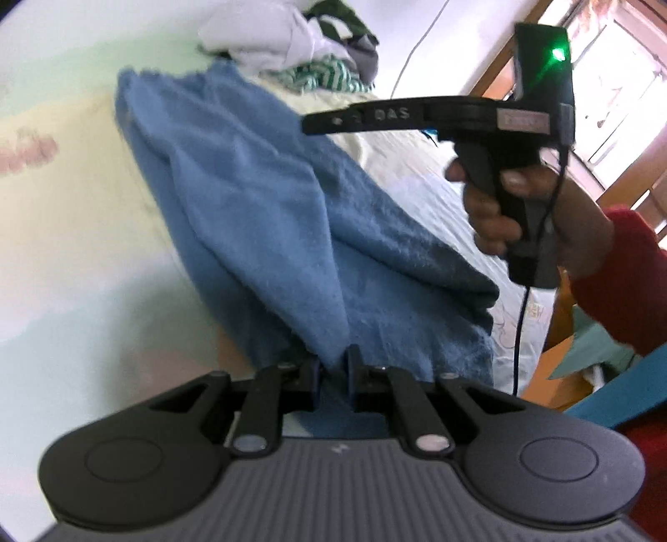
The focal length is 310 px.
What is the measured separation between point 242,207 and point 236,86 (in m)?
0.27

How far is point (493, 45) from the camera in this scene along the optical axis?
3.275 ft

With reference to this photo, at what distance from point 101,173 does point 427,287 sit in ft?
1.07

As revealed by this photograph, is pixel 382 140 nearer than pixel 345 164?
No

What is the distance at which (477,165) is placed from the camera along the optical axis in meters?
0.19

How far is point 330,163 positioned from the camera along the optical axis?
0.32 meters

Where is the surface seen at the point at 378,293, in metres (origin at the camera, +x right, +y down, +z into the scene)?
(0.029, 0.013, 0.260)

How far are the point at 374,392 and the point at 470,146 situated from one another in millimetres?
167

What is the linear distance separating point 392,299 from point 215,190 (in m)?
0.17

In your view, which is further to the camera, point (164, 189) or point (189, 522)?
point (164, 189)

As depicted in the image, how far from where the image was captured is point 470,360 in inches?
10.00

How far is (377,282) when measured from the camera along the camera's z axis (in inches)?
10.48

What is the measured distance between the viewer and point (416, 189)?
0.42 meters

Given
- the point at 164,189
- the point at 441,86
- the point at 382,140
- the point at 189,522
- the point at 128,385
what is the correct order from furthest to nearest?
the point at 441,86 → the point at 382,140 → the point at 164,189 → the point at 128,385 → the point at 189,522

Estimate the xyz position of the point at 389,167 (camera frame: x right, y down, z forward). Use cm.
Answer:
(6.5, -15.8, 42.6)

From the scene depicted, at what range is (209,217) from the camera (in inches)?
7.60

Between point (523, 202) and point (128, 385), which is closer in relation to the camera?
point (128, 385)

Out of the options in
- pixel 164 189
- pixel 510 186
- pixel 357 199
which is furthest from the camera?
pixel 357 199

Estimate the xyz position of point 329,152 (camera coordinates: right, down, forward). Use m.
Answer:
(-0.016, -0.139, 0.328)

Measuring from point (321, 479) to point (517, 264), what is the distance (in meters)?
0.21

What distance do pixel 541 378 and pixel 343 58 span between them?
1.34 m

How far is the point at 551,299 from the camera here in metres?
0.42

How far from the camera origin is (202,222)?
0.19 metres
